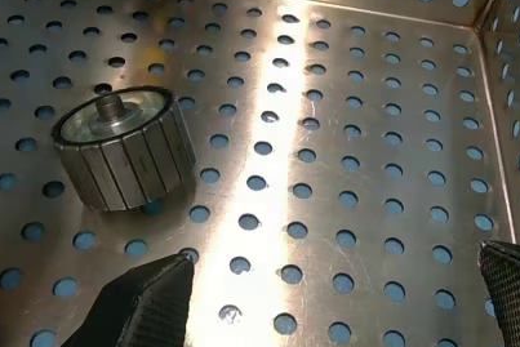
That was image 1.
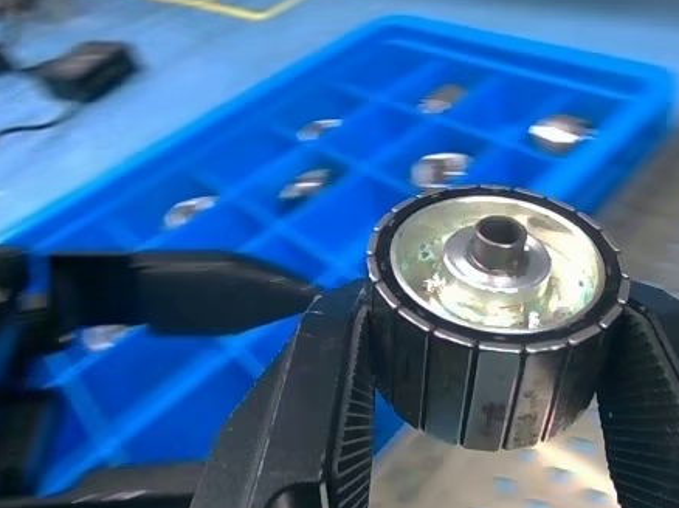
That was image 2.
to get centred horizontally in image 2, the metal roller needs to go left.
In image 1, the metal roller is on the left.
